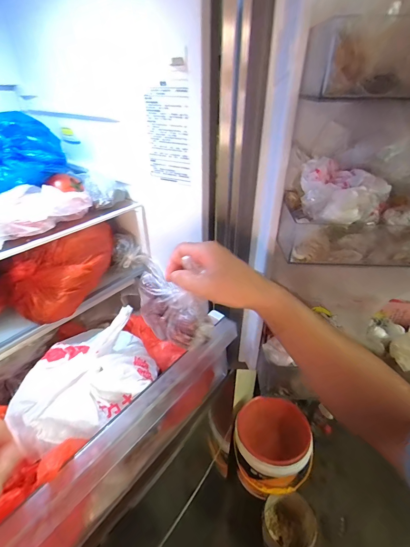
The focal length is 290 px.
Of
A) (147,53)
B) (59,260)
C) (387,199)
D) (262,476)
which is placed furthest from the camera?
(262,476)

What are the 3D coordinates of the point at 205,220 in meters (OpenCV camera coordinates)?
(0.000, -0.090, 0.494)

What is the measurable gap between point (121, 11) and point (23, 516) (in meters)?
0.589

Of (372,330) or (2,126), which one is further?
(372,330)

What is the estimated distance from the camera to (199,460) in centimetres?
125.1

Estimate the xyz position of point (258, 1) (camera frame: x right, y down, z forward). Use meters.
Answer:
(0.057, -0.286, 0.303)

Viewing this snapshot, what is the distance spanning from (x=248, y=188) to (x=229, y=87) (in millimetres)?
128

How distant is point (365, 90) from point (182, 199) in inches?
11.68

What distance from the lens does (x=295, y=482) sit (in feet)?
4.256

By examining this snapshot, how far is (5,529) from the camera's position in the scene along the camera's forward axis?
0.272 meters

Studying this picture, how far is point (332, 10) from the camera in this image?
10.37 inches

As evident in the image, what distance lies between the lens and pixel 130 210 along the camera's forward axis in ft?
1.837

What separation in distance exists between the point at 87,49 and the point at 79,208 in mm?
232

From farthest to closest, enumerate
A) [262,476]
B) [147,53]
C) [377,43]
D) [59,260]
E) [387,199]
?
[262,476]
[59,260]
[147,53]
[387,199]
[377,43]

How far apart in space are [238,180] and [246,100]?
0.319 feet

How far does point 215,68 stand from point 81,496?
1.747 feet

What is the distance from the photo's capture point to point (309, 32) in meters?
0.280

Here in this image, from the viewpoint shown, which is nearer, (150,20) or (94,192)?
(150,20)

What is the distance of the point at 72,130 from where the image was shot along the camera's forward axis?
56.2 centimetres

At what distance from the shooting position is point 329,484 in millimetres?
1506

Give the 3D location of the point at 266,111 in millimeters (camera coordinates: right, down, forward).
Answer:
(76, -200, 355)

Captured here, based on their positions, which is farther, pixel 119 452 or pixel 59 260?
pixel 59 260

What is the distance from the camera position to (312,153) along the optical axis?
363 mm
